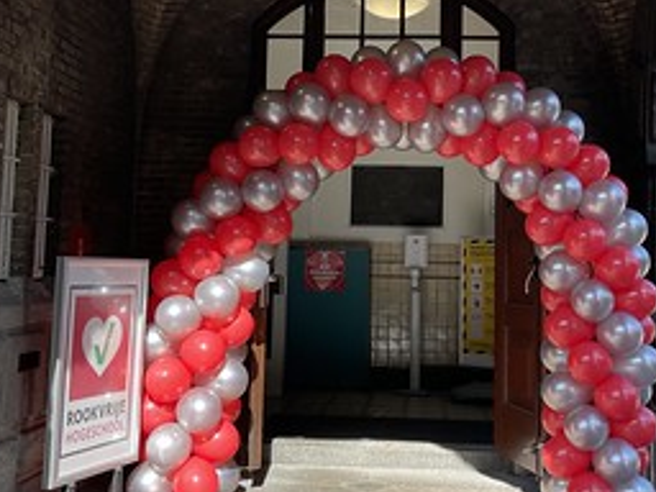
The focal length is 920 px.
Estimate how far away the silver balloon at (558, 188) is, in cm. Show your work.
Edge pixels: (538, 191), (582, 191)
Actual size ≈ 26.2 cm
Size in the image = 582 − 538 = 44 px
Depth = focal length × actual size ÷ size in the image = 920 × 26.2 ÷ 44 = 547.8 cm
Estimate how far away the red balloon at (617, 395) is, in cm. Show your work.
Edge pixels: (601, 382), (634, 417)
Actual size ≈ 27.7 cm
Size in the image = √((634 − 601)² + (417 − 382)²) = 48 px
Depth = focal length × actual size ÷ size in the image = 920 × 27.7 ÷ 48 = 530.9 cm
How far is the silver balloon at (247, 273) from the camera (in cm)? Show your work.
Edge pixels: (223, 271), (270, 271)
Actual size ≈ 27.9 cm
Size in the image = 270 − 223 = 47 px
Depth = focal length × actual size ÷ size in the image = 920 × 27.9 ÷ 47 = 546.1 cm
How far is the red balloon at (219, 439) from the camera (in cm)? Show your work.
Edge pixels: (195, 455), (233, 422)
Actual size ≈ 29.2 cm
Size in the image = √((233 − 195)² + (455 − 422)²) = 50 px
Depth = focal length × actual size ÷ size in the image = 920 × 29.2 ÷ 50 = 537.3 cm
